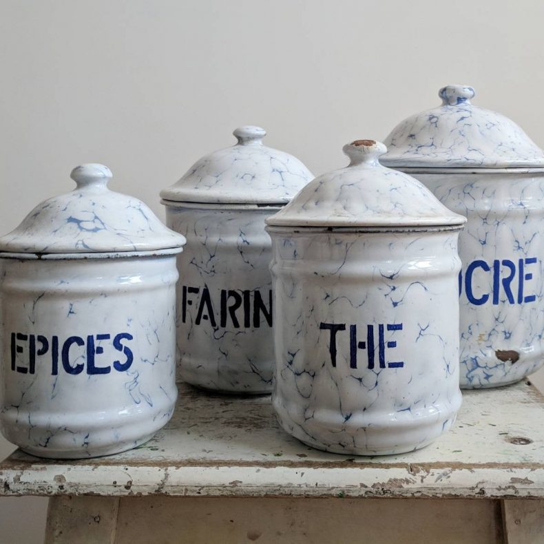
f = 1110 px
What's the physical length of the canister rim located at [362, 228]? [inches] A rough figure will do. Write numbers in words.
four inches
Looking at this picture, how long is the canister lid located at [365, 196]? [inches] A rough figure will do. Write numbers in words.
four inches
Which would measure longer end to end, the white enamel canister located at [365, 310] or the lid knob located at [91, 175]?
the white enamel canister
the white enamel canister located at [365, 310] broader than 2 inches
Reply YES or NO.
YES
How far off is the canister rim located at [362, 228] from whoever took this picture? [inches] A rough figure will do. Write numbers in words.
twenty-three inches
